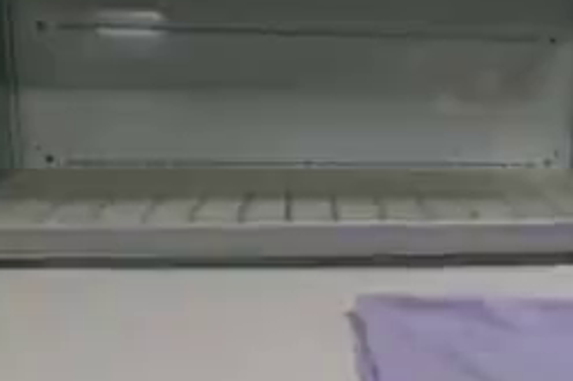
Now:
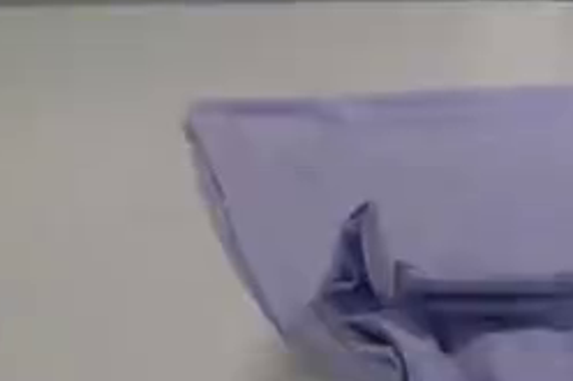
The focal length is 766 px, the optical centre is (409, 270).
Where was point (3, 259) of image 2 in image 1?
out of view
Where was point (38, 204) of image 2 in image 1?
out of view
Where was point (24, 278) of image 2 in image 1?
out of view
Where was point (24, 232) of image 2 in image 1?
out of view
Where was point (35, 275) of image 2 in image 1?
out of view
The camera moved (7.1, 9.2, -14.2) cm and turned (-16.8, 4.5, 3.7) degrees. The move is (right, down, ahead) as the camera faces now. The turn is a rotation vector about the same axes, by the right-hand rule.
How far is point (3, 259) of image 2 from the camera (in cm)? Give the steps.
In image 1: out of view, so can't triangulate
Estimated depth ≈ 35.1 cm
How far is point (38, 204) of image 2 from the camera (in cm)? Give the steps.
In image 1: out of view, so can't triangulate
Estimated depth ≈ 39.5 cm
